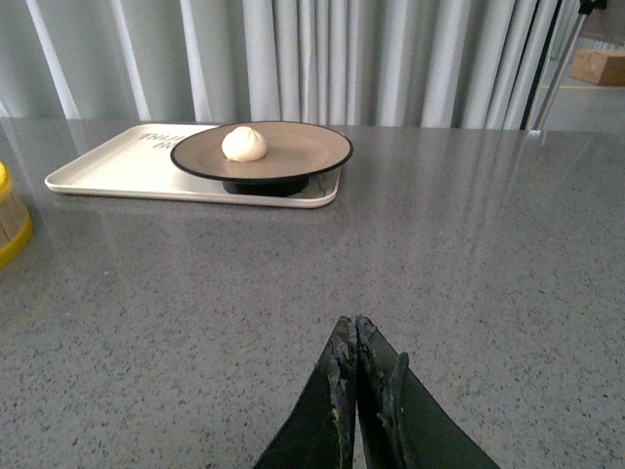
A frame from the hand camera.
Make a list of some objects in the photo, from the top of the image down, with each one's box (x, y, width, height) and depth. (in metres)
- white curtain: [0, 0, 558, 128], 0.688 m
- brown round plate: [171, 121, 182, 63], 0.547 m
- white rectangular tray: [45, 124, 295, 84], 0.572 m
- yellow tape roll: [0, 163, 33, 106], 0.376 m

